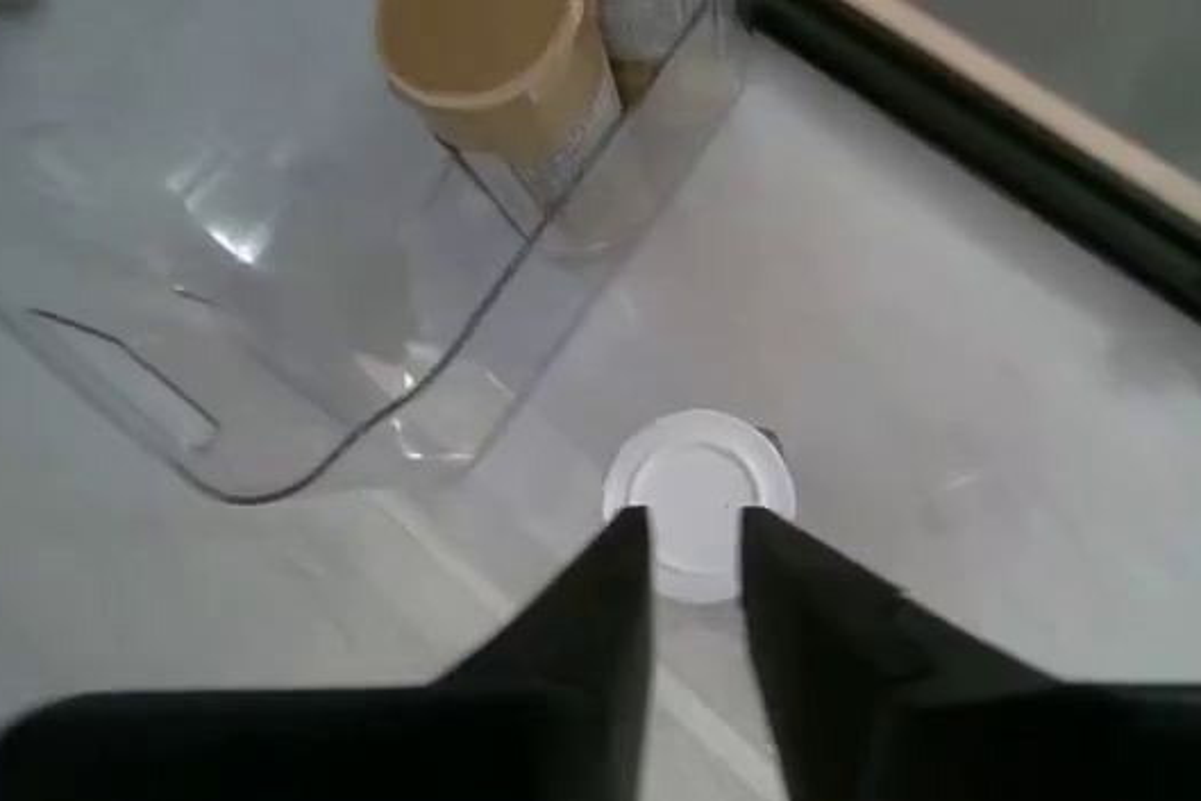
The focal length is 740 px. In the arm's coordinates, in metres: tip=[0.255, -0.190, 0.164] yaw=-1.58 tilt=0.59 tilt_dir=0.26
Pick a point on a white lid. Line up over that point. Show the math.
White lid: at (698, 468)
Spot straight below the gripper: (741, 555)
Gap right in the image ≈ -0.006 m
Gap up in the image ≈ 0.018 m
Image right, in the arm's axes = (cos(yaw), sin(yaw)) = (cos(-1.58), sin(-1.58)) = (-0.009, -1.000)
Image up, in the arm's axes = (-sin(yaw), cos(yaw)) = (1.000, -0.009)
Move = gap right × image right + gap up × image up = -0.006 × (-0.009, -1.000) + 0.018 × (1.000, -0.009) = (0.018, 0.006) m
Target = tip + move = (0.255, -0.190) + (0.018, 0.006) = (0.273, -0.184) m
Length of the move = √(0.018² + 0.006²) = 0.019 m
Already lined up (within 0.02 m)? 0.019 < 0.02, so yes
